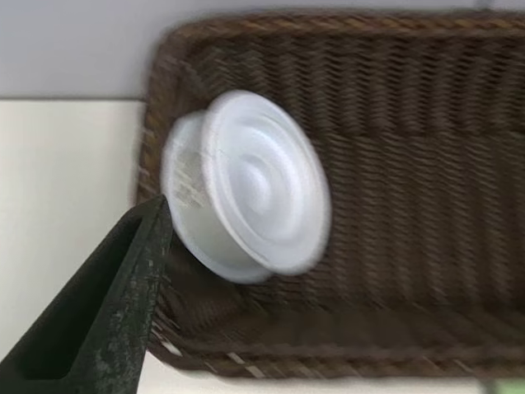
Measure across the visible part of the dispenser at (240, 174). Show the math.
Actual size ≈ 10.1 cm
Edge pixels: (215, 100), (274, 274)
Size in the image = √((274 − 215)² + (274 − 100)²) = 184 px
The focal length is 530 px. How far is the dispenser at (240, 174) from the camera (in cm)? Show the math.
Distance = focal length × actual size / size in the image = 530 × 10.1 / 184 = 29.1 cm
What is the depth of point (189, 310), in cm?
29.7
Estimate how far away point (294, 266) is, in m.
0.316
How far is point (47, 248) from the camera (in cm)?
38.8
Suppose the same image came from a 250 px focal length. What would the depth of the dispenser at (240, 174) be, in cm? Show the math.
Distance = focal length × actual size / size in the image = 250 × 10.1 / 184 = 13.7 cm
